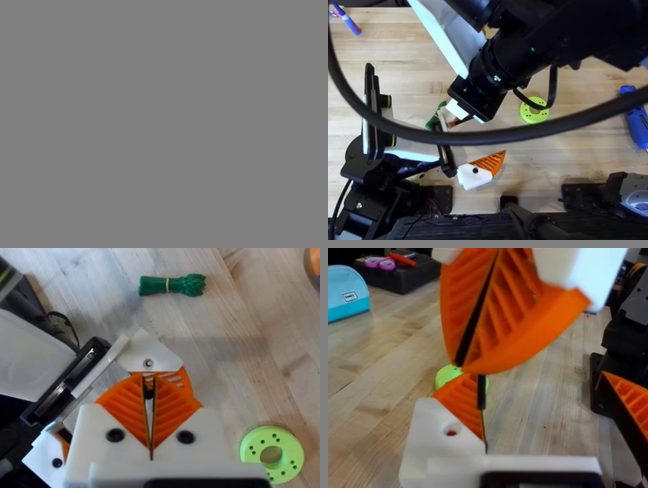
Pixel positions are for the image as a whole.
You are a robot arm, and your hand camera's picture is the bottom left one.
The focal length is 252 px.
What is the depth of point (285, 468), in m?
0.382
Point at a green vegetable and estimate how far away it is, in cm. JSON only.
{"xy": [173, 284], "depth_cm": 37.3}
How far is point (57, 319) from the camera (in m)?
0.410
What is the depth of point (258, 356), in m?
0.384
